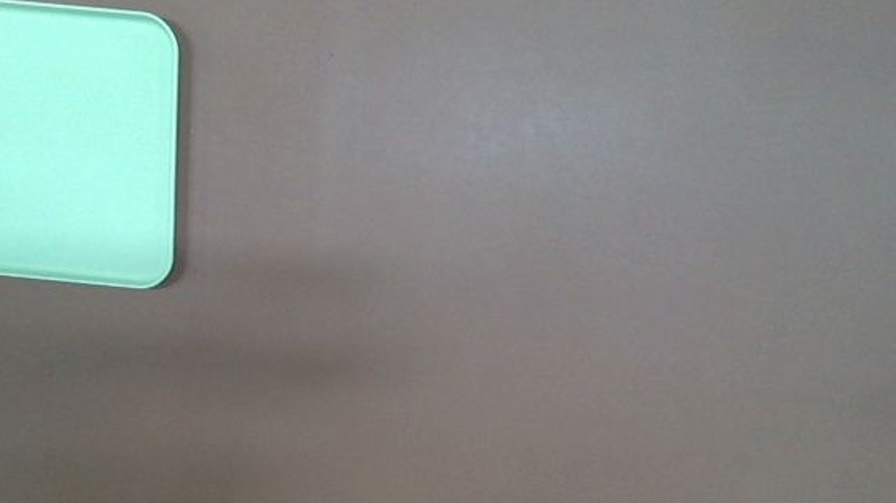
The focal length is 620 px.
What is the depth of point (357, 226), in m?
0.614
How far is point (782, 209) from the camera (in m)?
0.594
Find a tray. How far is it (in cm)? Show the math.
Location: (27, 115)
Edges: (11, 274), (36, 3)
Span in the image = √((36 - 11)² + (274 - 3)²) = 272 px
Physical span ≈ 26.8 cm
Distance = focal length × physical span / span in the image = 620 × 26.8 / 272 = 61.1 cm
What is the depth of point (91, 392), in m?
0.659
